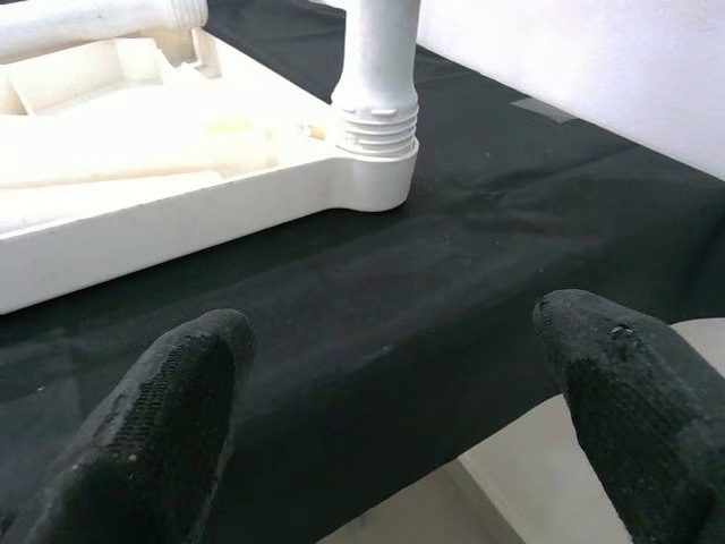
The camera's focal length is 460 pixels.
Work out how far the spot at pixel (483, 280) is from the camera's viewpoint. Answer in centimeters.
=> Depth: 25.5cm.
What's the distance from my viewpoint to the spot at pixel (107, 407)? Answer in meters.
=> Roughly 0.064m.
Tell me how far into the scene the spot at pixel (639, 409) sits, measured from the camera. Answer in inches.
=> Depth: 2.6in.
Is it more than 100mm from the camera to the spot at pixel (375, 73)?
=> Yes.
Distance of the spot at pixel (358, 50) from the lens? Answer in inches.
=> Its depth is about 9.3in.
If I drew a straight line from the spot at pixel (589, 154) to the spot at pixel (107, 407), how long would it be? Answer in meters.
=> I'd say 0.414m.
